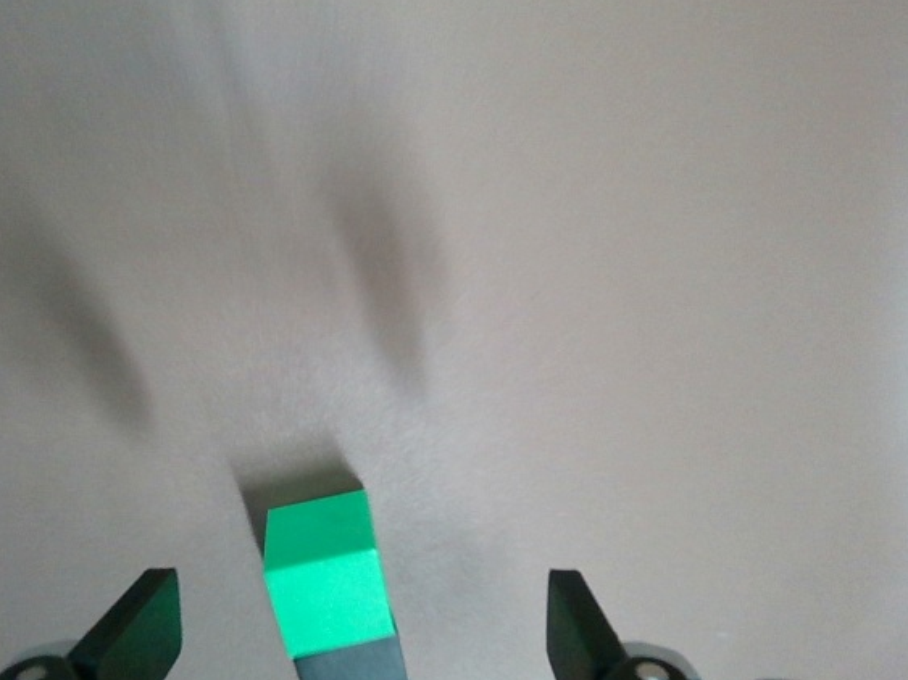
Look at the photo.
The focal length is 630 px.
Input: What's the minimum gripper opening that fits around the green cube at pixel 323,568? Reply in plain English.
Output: Close to 3.3 centimeters.
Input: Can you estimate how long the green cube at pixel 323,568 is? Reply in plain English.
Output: close to 4.8 centimeters
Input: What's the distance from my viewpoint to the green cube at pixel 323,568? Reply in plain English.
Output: Maybe 18.2 centimeters.
